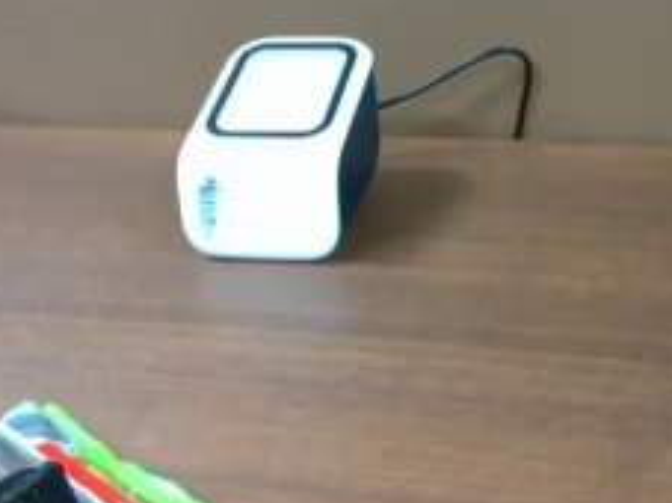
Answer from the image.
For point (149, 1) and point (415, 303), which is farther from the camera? point (149, 1)
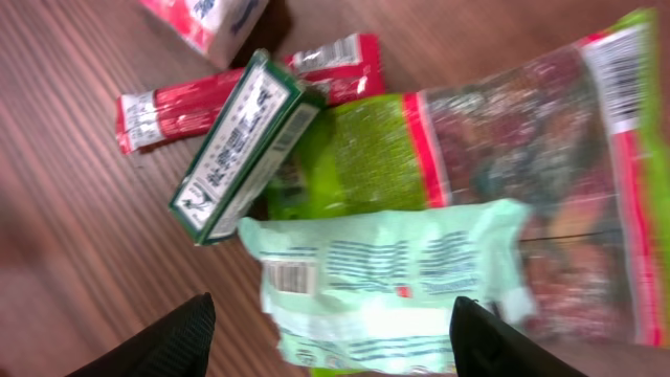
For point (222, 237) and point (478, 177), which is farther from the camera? point (222, 237)
